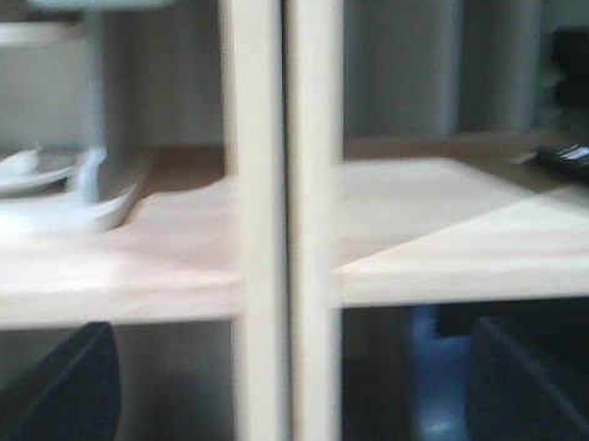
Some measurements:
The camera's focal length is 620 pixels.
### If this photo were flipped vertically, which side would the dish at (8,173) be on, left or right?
left

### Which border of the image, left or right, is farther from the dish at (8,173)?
right

